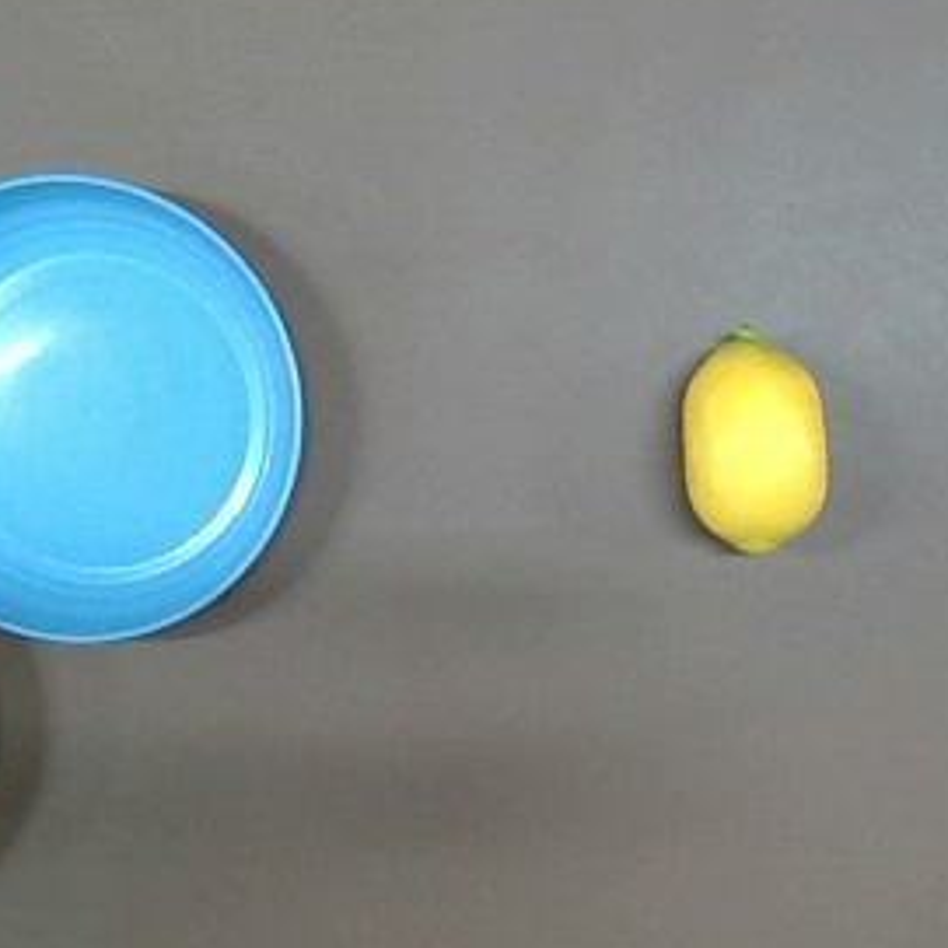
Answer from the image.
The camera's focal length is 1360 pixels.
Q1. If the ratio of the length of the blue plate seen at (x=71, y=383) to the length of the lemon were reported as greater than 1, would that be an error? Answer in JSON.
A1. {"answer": "no"}

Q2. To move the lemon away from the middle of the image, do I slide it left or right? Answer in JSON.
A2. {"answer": "right"}

